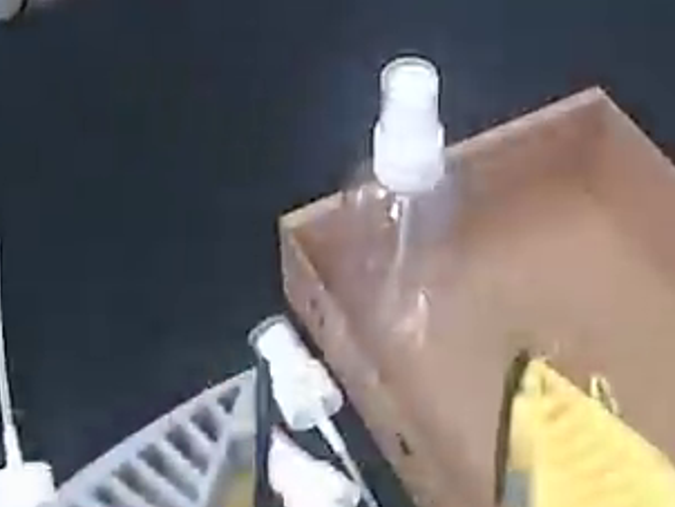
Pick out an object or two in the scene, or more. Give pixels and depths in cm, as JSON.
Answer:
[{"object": "long tube", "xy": [14, 467], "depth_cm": 38.2}]

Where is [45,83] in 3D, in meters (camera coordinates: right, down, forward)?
(-0.139, -0.081, 0.486)

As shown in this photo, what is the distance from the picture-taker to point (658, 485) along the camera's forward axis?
10.2cm

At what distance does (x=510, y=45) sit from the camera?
51.7cm

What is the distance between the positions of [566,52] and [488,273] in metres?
0.143

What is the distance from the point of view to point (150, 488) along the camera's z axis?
0.102 metres

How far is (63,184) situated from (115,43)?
88mm

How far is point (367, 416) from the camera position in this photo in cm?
39.6

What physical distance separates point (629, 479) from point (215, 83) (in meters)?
0.412

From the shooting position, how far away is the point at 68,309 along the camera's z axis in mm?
421

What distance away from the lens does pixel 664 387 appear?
1.381 ft

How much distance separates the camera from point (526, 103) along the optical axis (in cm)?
49.7

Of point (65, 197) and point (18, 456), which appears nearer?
point (18, 456)

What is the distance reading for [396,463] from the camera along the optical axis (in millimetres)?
388

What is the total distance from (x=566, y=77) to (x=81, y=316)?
0.865 feet

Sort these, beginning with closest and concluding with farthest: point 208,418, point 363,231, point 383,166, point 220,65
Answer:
1. point 208,418
2. point 383,166
3. point 363,231
4. point 220,65

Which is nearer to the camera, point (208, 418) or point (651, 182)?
point (208, 418)

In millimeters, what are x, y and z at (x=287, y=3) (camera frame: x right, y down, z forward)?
(-26, -130, 522)
